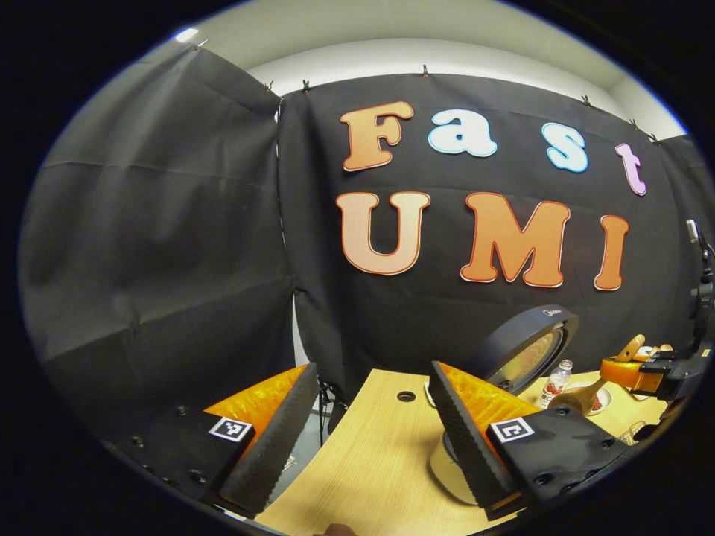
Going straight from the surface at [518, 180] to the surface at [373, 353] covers 93.2 cm.
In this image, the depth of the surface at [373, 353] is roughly 94.1 cm.
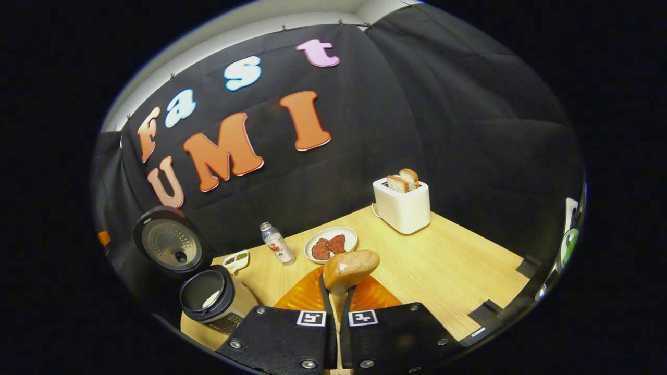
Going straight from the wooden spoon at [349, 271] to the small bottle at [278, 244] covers 47.6 cm.
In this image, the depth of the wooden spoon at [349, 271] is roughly 9.1 cm.
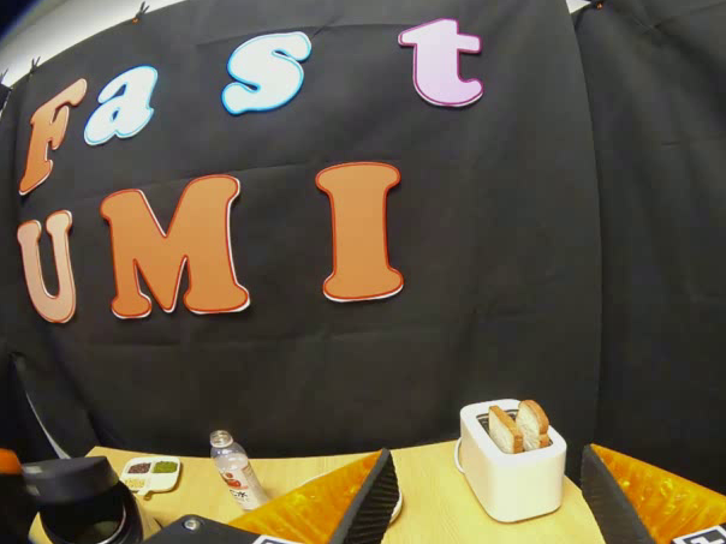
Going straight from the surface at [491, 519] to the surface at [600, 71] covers 117.9 cm.
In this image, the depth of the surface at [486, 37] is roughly 73.6 cm.
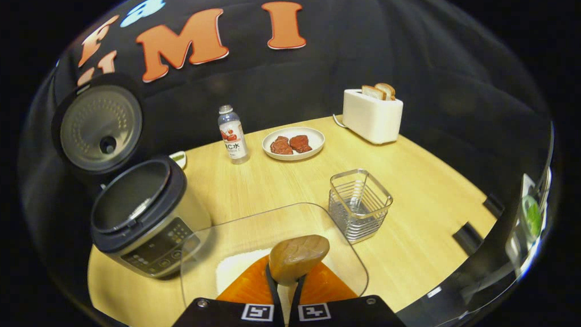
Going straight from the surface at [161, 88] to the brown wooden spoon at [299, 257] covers 78.1 cm.
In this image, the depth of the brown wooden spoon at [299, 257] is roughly 9.2 cm.
